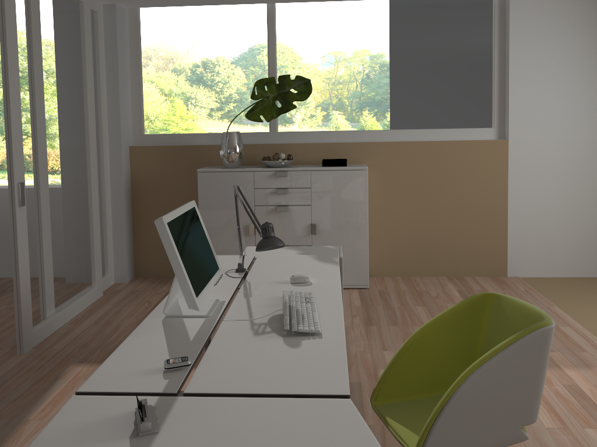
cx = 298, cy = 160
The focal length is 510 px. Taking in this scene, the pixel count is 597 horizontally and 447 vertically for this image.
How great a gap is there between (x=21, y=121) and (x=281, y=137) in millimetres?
2317

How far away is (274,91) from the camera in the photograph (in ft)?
15.4

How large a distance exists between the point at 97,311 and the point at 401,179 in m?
2.90

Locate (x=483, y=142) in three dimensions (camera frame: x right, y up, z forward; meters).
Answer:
(1.73, 0.17, 4.80)

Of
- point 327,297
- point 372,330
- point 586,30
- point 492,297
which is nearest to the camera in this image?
point 492,297

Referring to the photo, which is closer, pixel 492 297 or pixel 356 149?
pixel 492 297

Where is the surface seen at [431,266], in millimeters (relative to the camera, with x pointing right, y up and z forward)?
(1274, -1022, 4907)

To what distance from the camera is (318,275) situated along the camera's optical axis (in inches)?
104

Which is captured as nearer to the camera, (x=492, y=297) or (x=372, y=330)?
(x=492, y=297)

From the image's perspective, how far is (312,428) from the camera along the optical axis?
1294 millimetres

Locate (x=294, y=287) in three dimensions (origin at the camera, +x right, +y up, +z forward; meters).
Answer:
(-0.02, -0.61, 2.43)

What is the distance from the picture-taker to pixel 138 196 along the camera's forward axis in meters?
5.03

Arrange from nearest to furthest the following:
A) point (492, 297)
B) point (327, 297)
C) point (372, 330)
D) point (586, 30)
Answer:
point (492, 297) < point (327, 297) < point (372, 330) < point (586, 30)

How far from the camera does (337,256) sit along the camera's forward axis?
9.87 ft

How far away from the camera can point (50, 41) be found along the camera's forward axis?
12.4 ft

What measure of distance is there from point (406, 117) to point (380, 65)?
556 millimetres

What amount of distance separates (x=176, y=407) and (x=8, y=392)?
2054 mm

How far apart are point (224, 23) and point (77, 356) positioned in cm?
317

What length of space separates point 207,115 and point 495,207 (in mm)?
2904

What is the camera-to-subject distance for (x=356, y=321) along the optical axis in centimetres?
382

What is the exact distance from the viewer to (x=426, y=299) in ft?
14.0

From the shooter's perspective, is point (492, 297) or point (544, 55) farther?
point (544, 55)

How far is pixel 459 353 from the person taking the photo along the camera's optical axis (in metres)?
1.95
